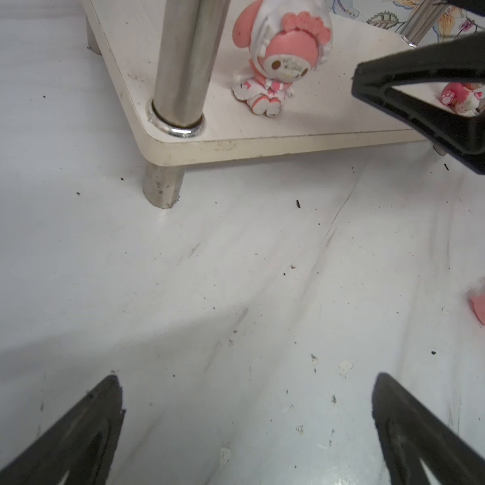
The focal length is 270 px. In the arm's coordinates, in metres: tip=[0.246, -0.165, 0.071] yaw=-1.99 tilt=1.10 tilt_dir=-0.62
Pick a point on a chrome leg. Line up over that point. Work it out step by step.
Chrome leg: at (184, 63)
Where the gripper would land: (200, 406)
Gap right in the picture ≈ -0.042 m
Gap up in the picture ≈ 0.111 m
Picture right, in the arm's axes = (cos(yaw), sin(yaw)) = (cos(-1.99), sin(-1.99)) = (-0.407, -0.913)
Picture up, in the arm's axes = (-sin(yaw), cos(yaw)) = (0.913, -0.407)
Move = gap right · picture right + gap up · picture up = -0.042 · (-0.407, -0.913) + 0.111 · (0.913, -0.407) = (0.118, -0.007) m
Target = tip + move = (0.246, -0.165) + (0.118, -0.007) = (0.364, -0.172) m
Distance to move = √(0.118² + (-0.007)²) = 0.118 m
Already lined up (within 0.02 m)? 0.118 ≥ 0.02, so no
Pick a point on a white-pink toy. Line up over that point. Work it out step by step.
White-pink toy: at (278, 55)
Where the gripper would land: (200, 406)
Gap right in the picture ≈ 0.002 m
Gap up in the picture ≈ 0.143 m
Picture right, in the arm's axes = (cos(yaw), sin(yaw)) = (cos(-1.99), sin(-1.99)) = (-0.407, -0.913)
Picture up, in the arm's axes = (-sin(yaw), cos(yaw)) = (0.913, -0.407)
Move = gap right · picture right + gap up · picture up = 0.002 · (-0.407, -0.913) + 0.143 · (0.913, -0.407) = (0.130, -0.060) m
Target = tip + move = (0.246, -0.165) + (0.130, -0.060) = (0.376, -0.225) m
Distance to move = √(0.130² + (-0.060)²) = 0.143 m
Already lined up (within 0.02 m)? 0.143 ≥ 0.02, so no
